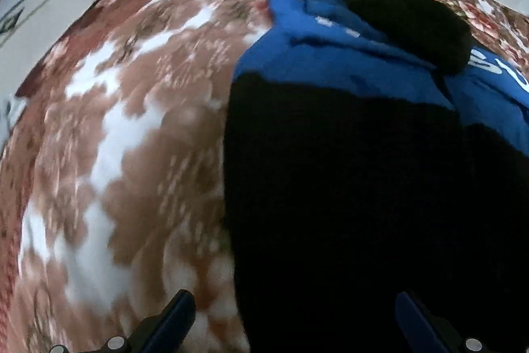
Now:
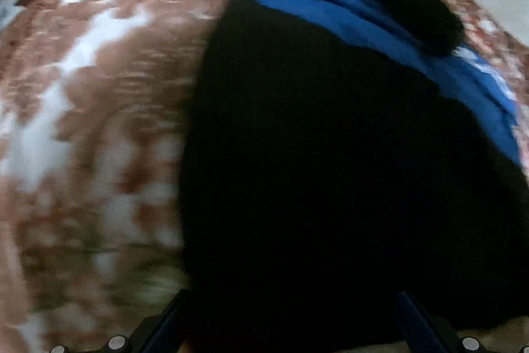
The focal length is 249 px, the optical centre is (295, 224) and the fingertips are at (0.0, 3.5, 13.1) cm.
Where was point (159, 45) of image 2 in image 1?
[179, 150]
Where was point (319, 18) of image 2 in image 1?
[328, 78]
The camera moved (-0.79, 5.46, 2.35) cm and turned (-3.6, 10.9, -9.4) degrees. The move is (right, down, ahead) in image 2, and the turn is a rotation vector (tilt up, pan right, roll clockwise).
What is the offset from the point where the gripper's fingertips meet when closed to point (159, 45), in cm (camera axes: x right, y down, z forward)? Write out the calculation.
Match in image 1: (179, 150)
Lens distortion: too large to triangulate
Estimated depth ≈ 14.1 cm
Right of the camera ≈ -11.2 cm
Down from the camera ≈ -14.7 cm
Offset = (right, down, depth) - fingertips = (-11.2, -14.7, 14.1) - (0.0, 3.5, 13.1) = (-11.2, -18.2, 1.0) cm
Between the fingers? no
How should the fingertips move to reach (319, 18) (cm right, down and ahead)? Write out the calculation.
Match in image 1: (328, 78)
Lens distortion: too large to triangulate
Estimated depth ≈ 19.4 cm
Right of the camera ≈ 2.5 cm
Down from the camera ≈ -21.7 cm
Offset = (right, down, depth) - fingertips = (2.5, -21.7, 19.4) - (0.0, 3.5, 13.1) = (2.5, -25.2, 6.3) cm
Between the fingers? no
